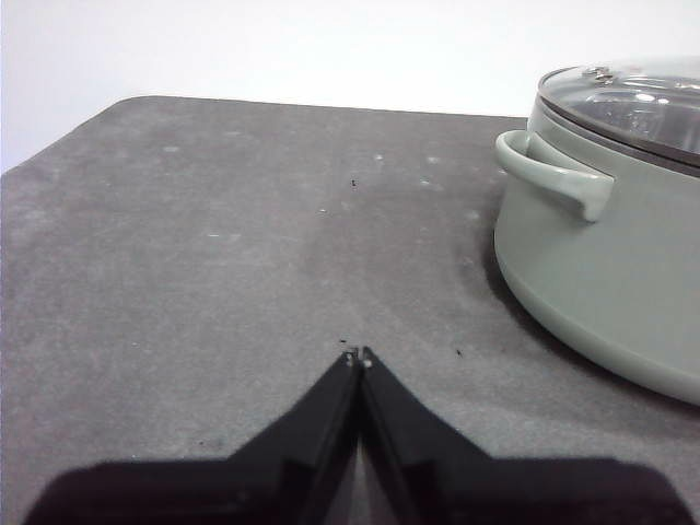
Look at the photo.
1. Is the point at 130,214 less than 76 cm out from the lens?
yes
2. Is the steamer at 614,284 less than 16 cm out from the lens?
no
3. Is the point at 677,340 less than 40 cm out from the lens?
yes
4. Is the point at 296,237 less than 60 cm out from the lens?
yes
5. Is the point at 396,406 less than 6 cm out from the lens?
no
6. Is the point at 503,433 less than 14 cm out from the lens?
no
